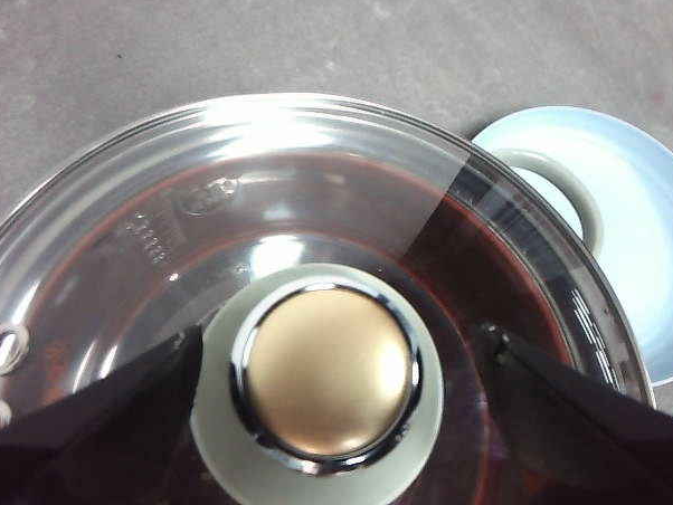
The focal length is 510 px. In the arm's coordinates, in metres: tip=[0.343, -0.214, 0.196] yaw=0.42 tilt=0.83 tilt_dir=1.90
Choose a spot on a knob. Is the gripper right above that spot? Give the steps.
Knob: at (329, 374)
Spot straight below the gripper: (340, 340)
Error right in the picture ≈ -0.003 m
Error up in the picture ≈ -0.012 m
Picture right, in the arm's axes = (cos(yaw), sin(yaw)) = (cos(0.42), sin(0.42)) = (0.913, 0.408)
Picture up, in the arm's axes = (-sin(yaw), cos(yaw)) = (-0.408, 0.913)
Move = error right × picture right + error up × picture up = -0.003 × (0.913, 0.408) + (-0.012) × (-0.408, 0.913) = (0.002, -0.012) m
New position = tip + move = (0.343, -0.214) + (0.002, -0.012) = (0.345, -0.226) m
Distance to move = √(0.002² + (-0.012)²) = 0.012 m
Lined up (within 0.02 m)? 0.012 < 0.02, so yes
